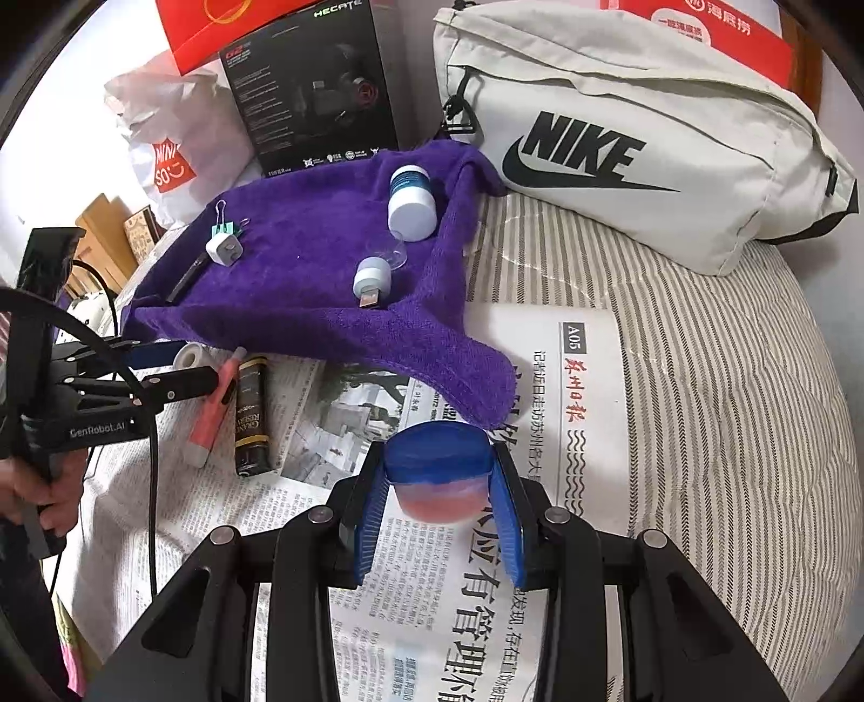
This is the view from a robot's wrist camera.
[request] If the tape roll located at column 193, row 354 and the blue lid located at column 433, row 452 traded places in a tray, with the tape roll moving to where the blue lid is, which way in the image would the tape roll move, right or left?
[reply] right
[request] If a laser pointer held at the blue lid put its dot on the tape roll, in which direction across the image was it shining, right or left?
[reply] left
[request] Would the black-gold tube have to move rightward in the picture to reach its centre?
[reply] yes
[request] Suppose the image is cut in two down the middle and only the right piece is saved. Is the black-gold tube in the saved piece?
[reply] no
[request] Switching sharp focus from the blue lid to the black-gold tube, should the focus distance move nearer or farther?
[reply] farther
